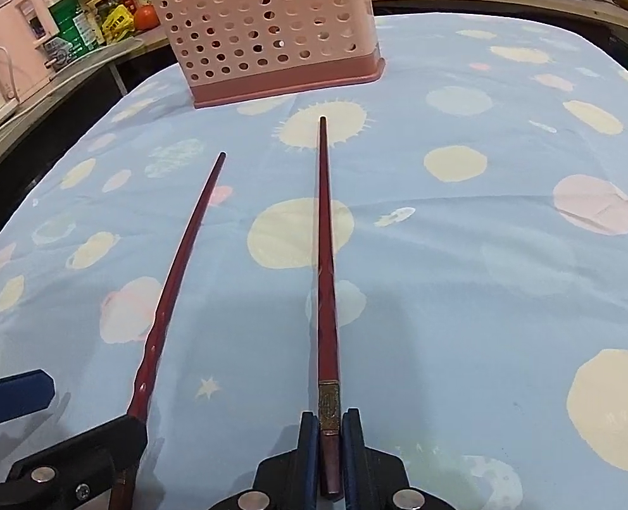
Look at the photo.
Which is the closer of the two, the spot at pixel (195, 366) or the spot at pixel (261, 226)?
the spot at pixel (195, 366)
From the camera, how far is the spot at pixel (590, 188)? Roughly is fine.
about 7 in
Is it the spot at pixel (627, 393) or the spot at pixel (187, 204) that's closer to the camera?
the spot at pixel (627, 393)
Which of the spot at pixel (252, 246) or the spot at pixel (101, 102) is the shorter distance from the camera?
the spot at pixel (252, 246)
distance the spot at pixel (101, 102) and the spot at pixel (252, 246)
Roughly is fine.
about 28 in
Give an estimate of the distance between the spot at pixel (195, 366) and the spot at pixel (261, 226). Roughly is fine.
about 3 in
